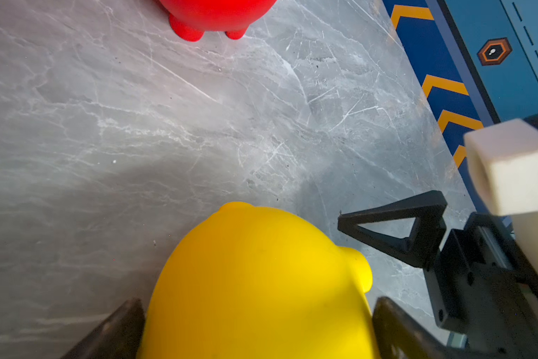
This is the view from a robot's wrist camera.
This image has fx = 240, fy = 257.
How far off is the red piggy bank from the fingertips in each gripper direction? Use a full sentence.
The displacement from the fingertips to the red piggy bank in the end-effector frame is 3.2 cm left, 11.5 cm up and 12.3 cm forward.
